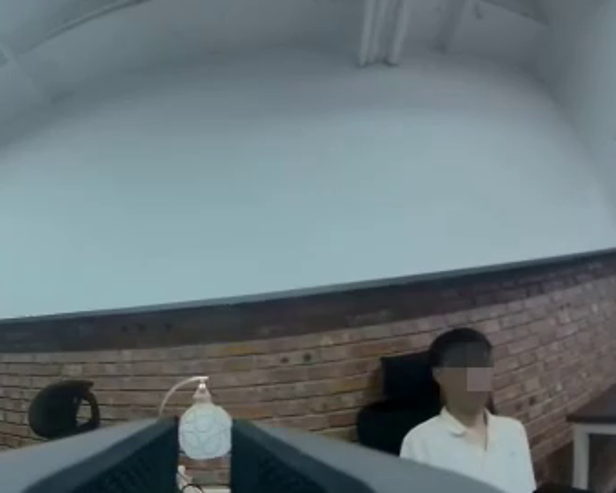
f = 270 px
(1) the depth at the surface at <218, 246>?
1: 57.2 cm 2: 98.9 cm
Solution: 2
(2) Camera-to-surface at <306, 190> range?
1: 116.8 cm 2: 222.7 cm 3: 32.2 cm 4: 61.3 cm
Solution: 1
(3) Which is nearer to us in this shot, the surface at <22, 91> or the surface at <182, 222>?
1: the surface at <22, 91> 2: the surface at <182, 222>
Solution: 2
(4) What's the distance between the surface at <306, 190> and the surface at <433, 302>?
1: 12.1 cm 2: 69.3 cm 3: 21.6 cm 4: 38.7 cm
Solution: 2
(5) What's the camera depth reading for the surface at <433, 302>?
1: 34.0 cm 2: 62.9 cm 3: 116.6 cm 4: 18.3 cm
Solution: 3
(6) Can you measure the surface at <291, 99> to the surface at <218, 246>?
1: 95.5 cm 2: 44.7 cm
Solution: 1
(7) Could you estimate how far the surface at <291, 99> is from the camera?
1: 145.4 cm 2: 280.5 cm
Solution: 1
